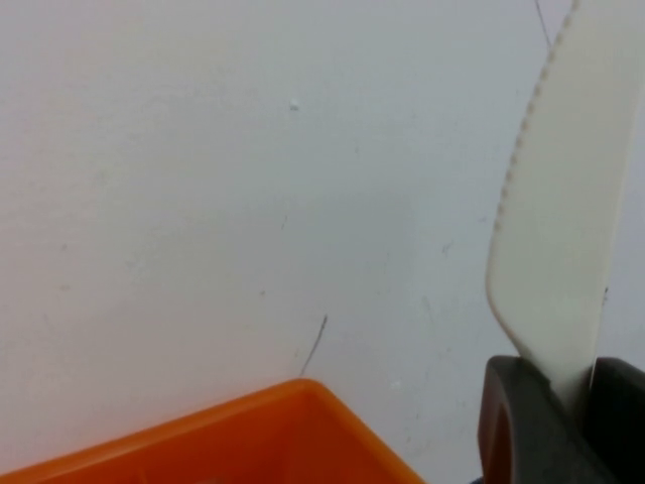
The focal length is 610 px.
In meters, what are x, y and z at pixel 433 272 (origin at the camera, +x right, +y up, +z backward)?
(0.055, -0.011, -0.288)

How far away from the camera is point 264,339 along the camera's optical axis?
250 mm

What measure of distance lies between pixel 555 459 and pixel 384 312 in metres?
0.203

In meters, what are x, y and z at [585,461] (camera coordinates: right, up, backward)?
(0.034, -0.027, -0.077)

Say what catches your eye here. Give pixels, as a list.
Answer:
- white knife (549, 232)

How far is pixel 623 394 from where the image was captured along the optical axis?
9.8 centimetres

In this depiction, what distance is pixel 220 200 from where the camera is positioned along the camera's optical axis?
215mm

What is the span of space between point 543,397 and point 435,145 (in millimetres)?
178

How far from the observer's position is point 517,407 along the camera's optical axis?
91 millimetres

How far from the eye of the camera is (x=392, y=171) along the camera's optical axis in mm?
251

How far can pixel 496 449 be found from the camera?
10.1 cm

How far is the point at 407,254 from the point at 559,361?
6.76 inches

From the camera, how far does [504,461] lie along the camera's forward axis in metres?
0.096

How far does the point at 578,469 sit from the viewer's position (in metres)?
0.076

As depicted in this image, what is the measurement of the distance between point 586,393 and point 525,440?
32 mm
